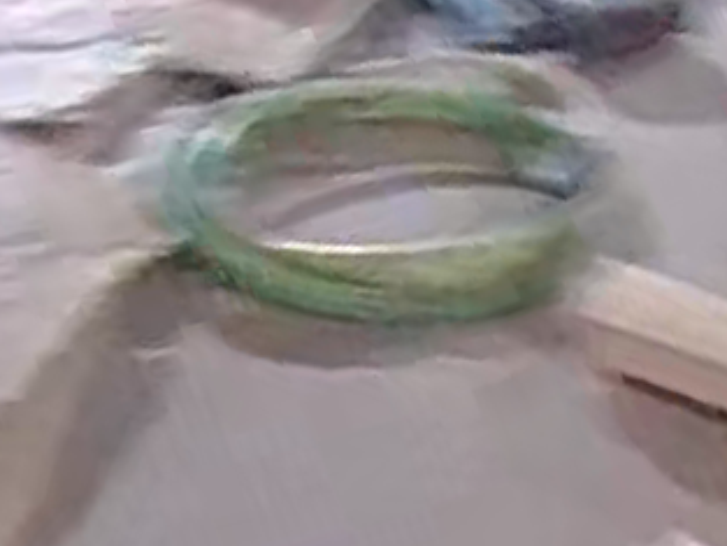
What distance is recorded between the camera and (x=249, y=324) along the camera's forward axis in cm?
110.0

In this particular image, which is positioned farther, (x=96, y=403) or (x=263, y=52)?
(x=263, y=52)

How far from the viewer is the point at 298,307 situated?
111.4cm

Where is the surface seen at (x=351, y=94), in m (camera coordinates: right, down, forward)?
(-0.008, -0.130, 1.308)

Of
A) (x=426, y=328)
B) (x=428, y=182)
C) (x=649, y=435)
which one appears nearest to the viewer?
(x=649, y=435)

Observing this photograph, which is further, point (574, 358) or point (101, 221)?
point (101, 221)

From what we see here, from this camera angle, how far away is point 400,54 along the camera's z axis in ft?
4.318

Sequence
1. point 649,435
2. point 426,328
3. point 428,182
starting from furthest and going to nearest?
1. point 428,182
2. point 426,328
3. point 649,435

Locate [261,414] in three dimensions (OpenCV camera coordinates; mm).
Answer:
(-61, 85, 1061)

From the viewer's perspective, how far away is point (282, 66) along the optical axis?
1325mm

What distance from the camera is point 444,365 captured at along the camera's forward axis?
41.05 inches

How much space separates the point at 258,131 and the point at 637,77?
14.24 inches

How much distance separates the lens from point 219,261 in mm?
1125

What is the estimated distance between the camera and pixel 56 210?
1131 mm

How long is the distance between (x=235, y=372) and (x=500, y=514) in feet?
0.627

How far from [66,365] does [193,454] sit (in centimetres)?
9.1

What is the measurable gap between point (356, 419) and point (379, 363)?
4.1 centimetres

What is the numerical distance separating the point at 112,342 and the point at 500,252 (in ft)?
0.784

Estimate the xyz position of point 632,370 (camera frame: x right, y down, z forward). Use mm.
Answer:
(151, 54, 979)

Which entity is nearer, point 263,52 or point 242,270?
point 242,270

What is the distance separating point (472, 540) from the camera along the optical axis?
3.277 ft

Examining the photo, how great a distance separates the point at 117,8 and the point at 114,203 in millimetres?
286

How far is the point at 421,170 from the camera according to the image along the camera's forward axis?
1.273 m
